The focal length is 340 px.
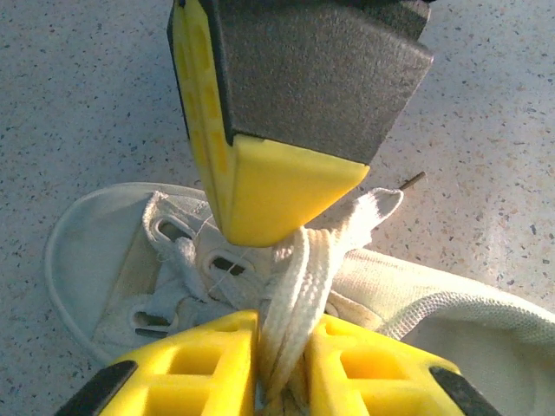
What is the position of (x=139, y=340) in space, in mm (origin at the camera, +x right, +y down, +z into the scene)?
(-55, 53, 135)

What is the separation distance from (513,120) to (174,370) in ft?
0.774

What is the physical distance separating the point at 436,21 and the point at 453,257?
6.85 inches

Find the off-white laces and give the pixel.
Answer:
(299, 268)

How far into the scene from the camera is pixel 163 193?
15.8 cm

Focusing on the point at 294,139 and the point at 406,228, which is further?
the point at 406,228

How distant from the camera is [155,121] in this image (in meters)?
0.228

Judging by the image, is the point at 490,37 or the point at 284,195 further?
the point at 490,37

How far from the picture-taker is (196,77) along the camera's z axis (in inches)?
3.38

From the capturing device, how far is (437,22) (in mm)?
241

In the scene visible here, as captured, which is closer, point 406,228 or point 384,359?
point 384,359

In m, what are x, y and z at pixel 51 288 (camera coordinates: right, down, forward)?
(-0.098, 0.035, 0.145)

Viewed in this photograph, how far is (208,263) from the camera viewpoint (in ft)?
0.429

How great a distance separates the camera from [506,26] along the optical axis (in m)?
0.235

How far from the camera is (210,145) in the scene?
8.7cm

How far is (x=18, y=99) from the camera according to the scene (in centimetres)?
24.4

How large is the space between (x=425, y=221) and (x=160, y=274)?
143 millimetres
